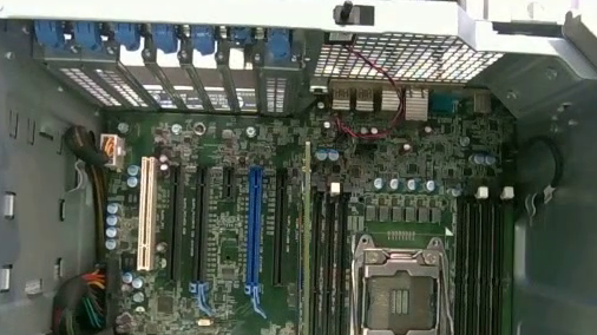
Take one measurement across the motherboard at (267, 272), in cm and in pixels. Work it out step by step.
Physical span ≈ 30.6 cm
Edges: (122, 274), (510, 271)
Span in the image = √((510 − 122)² + (274 − 271)²) = 388 px
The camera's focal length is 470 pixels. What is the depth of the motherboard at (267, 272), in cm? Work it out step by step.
Distance = focal length × physical span / span in the image = 470 × 30.6 / 388 = 37.1 cm
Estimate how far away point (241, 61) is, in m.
0.263
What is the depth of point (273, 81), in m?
0.283
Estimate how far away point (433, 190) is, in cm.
36.4
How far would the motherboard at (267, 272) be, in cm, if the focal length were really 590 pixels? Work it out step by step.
Distance = focal length × physical span / span in the image = 590 × 30.6 / 388 = 46.5 cm
